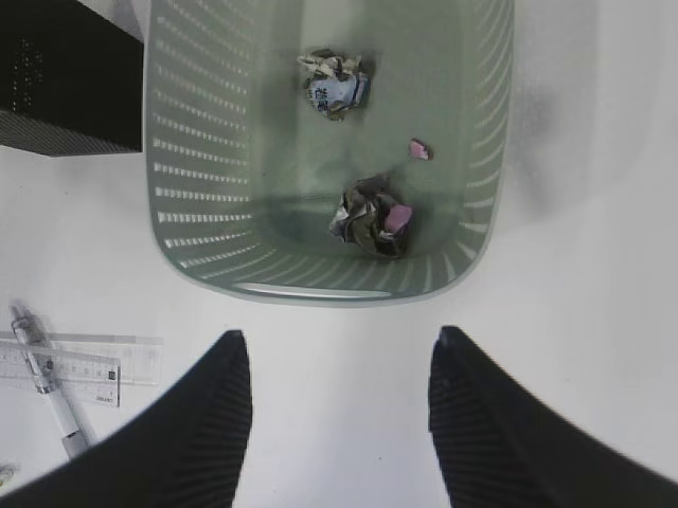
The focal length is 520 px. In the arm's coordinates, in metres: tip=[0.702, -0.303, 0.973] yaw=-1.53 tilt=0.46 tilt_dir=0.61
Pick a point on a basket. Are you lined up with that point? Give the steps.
Basket: pixel (329, 147)
Going straight down, the gripper lands at: (392, 283)
Offset right in the image ≈ -0.048 m
Offset up in the image ≈ 0.068 m
Image right, in the arm's axes = (cos(yaw), sin(yaw)) = (cos(-1.53), sin(-1.53)) = (0.041, -0.999)
Image up, in the arm's axes = (-sin(yaw), cos(yaw)) = (0.999, 0.041)
Move = offset right × image right + offset up × image up = -0.048 × (0.041, -0.999) + 0.068 × (0.999, 0.041) = (0.066, 0.051) m
Target = tip + move = (0.702, -0.303) + (0.066, 0.051) = (0.768, -0.252) m
Length of the move = √(0.066² + 0.051²) = 0.083 m
Lined up (within 0.02 m)? 0.083 ≥ 0.02, so no
